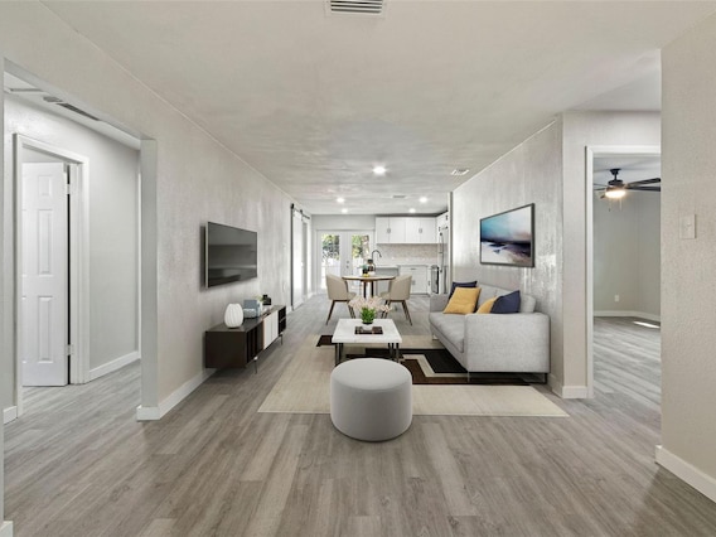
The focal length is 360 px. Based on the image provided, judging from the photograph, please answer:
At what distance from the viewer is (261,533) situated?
168 centimetres

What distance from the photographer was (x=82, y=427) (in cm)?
283

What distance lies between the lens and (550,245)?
3.45 m

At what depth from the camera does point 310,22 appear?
6.47 ft

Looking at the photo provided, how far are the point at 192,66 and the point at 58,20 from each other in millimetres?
672

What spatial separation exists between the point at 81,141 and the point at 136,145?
0.70m

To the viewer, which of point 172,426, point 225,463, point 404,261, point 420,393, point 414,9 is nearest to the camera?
point 414,9

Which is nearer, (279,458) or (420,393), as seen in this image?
(279,458)

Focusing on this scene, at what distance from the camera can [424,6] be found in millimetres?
1819

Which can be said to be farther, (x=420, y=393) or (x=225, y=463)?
(x=420, y=393)

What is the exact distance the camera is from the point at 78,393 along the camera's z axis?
3.53 metres

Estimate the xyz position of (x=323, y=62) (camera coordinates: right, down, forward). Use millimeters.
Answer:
(-219, -1332, 2359)

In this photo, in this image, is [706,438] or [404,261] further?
[404,261]

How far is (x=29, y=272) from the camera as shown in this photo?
12.4 feet

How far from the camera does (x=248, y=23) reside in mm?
1992

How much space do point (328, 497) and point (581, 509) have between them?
1294mm

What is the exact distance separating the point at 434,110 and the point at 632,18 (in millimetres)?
1448

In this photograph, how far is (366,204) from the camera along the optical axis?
883 cm

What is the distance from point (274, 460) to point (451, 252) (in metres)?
5.67

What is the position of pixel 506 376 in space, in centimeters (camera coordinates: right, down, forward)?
(158, 115, 380)

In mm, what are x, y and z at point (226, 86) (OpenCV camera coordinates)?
(-966, -1344, 2721)

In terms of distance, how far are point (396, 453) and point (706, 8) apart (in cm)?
302

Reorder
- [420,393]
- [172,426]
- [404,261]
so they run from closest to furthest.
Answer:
[172,426] < [420,393] < [404,261]
